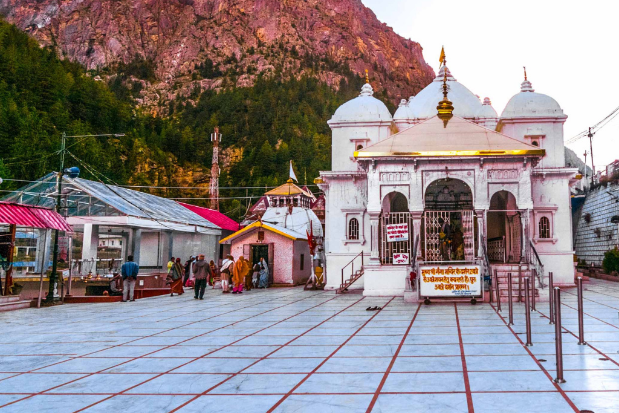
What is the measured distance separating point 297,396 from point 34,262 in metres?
25.1

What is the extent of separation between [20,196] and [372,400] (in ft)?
88.2

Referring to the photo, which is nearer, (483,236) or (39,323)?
(39,323)

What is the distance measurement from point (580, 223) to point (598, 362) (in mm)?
36509

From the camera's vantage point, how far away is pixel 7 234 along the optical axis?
15.5 metres

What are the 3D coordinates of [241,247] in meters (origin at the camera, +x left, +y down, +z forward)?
(3.39, 2.02, 26.92)

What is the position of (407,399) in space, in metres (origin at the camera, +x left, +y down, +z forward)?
(-0.89, 1.76, 4.90)

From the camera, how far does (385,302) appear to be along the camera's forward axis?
15.4 meters

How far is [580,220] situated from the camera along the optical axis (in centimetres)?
3928

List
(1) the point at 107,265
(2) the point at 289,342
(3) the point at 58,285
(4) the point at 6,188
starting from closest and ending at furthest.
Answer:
(2) the point at 289,342 < (3) the point at 58,285 < (1) the point at 107,265 < (4) the point at 6,188

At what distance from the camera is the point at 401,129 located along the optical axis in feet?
82.0

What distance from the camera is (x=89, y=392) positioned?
5414mm

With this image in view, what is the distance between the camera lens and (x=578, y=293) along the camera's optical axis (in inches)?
275

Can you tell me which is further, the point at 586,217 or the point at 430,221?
the point at 586,217

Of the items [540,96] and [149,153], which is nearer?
[540,96]

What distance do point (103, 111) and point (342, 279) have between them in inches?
2194

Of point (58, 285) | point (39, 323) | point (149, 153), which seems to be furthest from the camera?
point (149, 153)

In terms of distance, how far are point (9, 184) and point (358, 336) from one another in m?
32.5

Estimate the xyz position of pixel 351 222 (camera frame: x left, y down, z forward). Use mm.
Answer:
(-1783, 667, 22906)

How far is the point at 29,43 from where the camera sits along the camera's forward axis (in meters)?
59.2

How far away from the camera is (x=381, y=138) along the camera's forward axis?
78.3 feet

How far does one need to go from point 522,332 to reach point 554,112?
16.9 m

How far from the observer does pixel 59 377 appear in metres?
6.14
